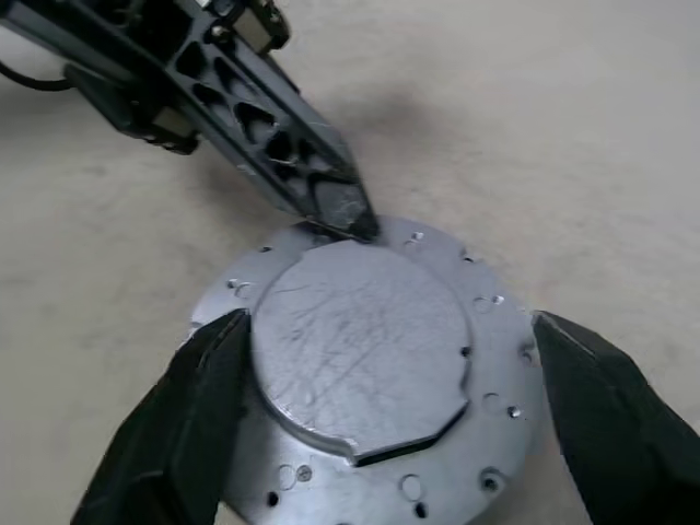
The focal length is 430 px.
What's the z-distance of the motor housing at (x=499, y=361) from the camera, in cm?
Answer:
I'd estimate 10 cm.
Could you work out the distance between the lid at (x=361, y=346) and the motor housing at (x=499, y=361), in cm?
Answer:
Straight line: 3 cm.
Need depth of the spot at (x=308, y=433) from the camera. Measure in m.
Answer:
Looks like 0.09 m.
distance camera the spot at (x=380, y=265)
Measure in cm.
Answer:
I'd estimate 11 cm.
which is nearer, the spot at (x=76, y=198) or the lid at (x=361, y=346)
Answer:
The lid at (x=361, y=346) is nearer.
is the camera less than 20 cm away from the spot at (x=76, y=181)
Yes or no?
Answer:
yes
